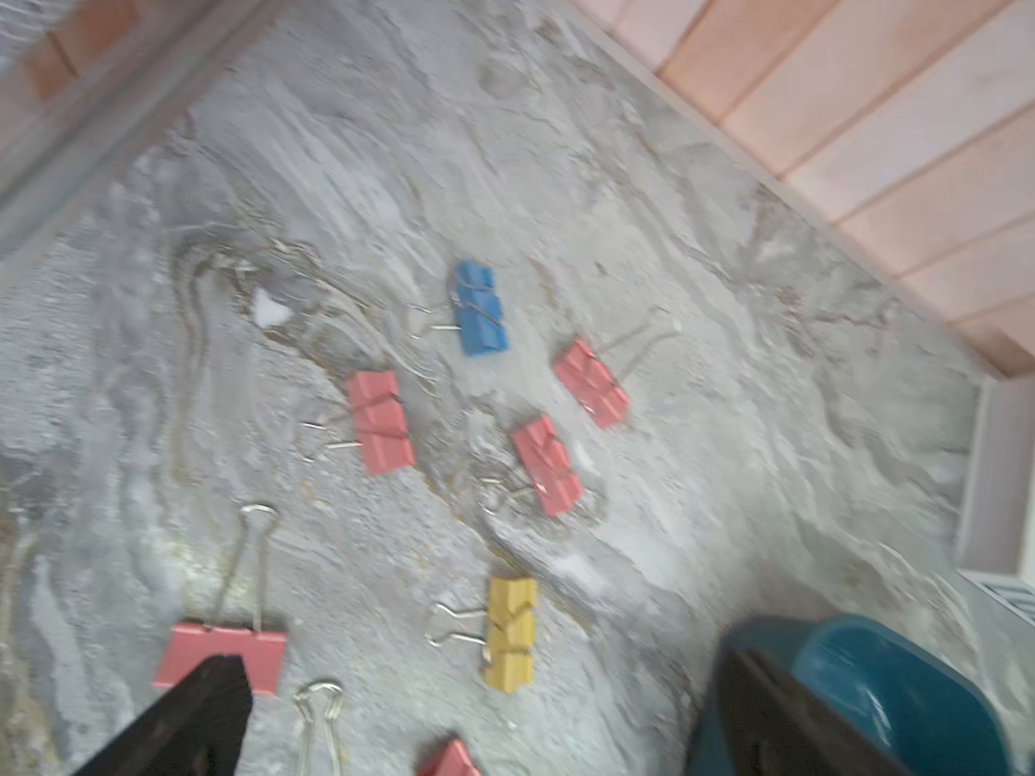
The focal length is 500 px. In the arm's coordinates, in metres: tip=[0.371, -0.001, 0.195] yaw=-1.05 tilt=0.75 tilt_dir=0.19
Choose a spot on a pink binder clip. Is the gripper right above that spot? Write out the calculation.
Pink binder clip: pixel (199, 639)
Where the gripper would land: (382, 569)
Offset right in the image ≈ -0.083 m
Offset up in the image ≈ -0.025 m
Image right, in the arm's axes = (cos(yaw), sin(yaw)) = (cos(-1.05), sin(-1.05)) = (0.498, -0.867)
Image up, in the arm's axes = (-sin(yaw), cos(yaw)) = (0.867, 0.498)
Move = offset right × image right + offset up × image up = -0.083 × (0.498, -0.867) + (-0.025) × (0.867, 0.498) = (-0.063, 0.060) m
New position = tip + move = (0.371, -0.001) + (-0.063, 0.060) = (0.308, 0.059) m
Distance to move = √((-0.063)² + 0.060²) = 0.087 m
Lined up (within 0.02 m)? 0.087 ≥ 0.02, so no
